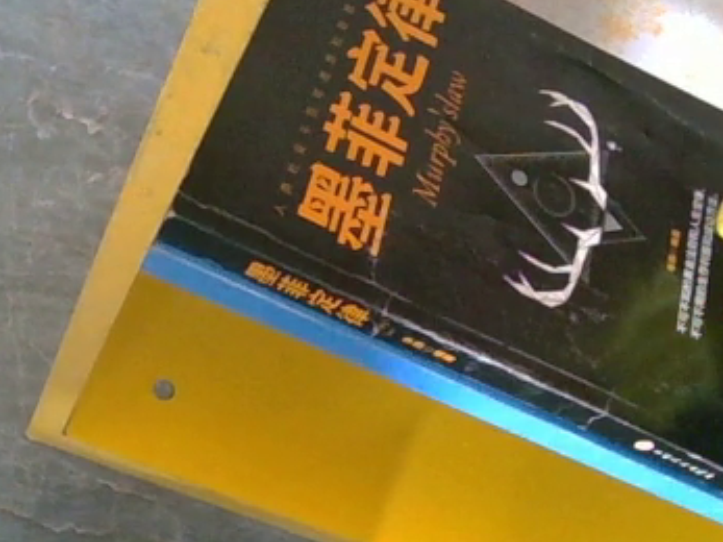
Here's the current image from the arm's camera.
Is the spot at x=471, y=199 or the spot at x=23, y=151 the nearer one?
The spot at x=471, y=199.

Tell me the distance between the spot at x=590, y=349 and the spot at x=471, y=199. (in cm)
6.1 cm.

From this vantage point, how far off is the spot at x=684, y=467, in cm?
26.4 cm.

Distance from the spot at x=23, y=151 to the spot at x=369, y=69, in cm?
20.9 cm.

please estimate depth for the spot at x=590, y=349
(in cm)
25.7 cm.

